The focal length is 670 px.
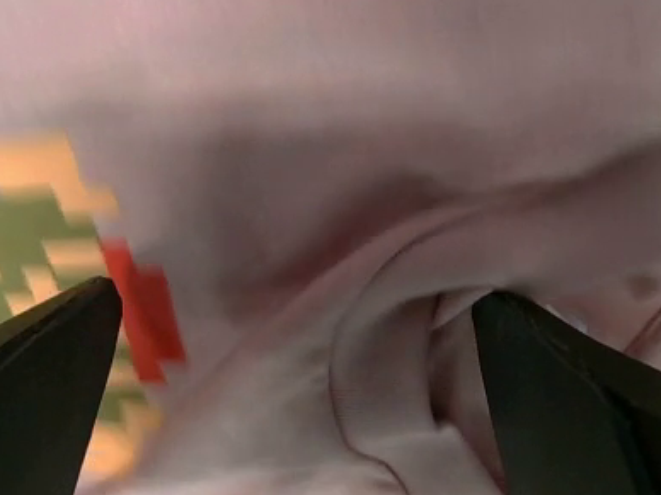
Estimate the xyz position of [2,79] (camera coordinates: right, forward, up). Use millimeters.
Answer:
(-67, 134, 35)

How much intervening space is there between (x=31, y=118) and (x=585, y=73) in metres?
0.112

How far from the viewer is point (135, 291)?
0.157m

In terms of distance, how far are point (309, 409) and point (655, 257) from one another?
84mm

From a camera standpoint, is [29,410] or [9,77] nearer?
[29,410]

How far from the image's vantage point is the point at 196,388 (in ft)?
0.555

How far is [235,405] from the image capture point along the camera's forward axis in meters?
0.162

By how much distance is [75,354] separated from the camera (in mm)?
123

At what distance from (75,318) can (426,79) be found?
8.0 centimetres

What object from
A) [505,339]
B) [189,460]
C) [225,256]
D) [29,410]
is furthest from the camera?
[189,460]

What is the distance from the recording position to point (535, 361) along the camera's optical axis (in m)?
0.110

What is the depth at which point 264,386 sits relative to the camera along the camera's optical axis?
0.158 meters

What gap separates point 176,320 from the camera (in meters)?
0.160

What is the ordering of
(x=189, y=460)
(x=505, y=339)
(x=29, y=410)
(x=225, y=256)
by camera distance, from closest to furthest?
(x=29, y=410), (x=505, y=339), (x=225, y=256), (x=189, y=460)

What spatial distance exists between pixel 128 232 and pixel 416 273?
0.065m

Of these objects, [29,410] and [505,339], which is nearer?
[29,410]

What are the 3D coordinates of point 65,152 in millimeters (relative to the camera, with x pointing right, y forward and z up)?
(-57, 141, 20)

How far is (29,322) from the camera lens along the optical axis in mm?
111

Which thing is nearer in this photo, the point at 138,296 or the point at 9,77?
the point at 9,77

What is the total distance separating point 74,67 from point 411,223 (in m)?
0.076

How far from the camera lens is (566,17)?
11.9 cm

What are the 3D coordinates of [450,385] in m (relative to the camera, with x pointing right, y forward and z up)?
(0.028, 0.157, -0.032)

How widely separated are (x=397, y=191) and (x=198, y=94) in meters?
0.045
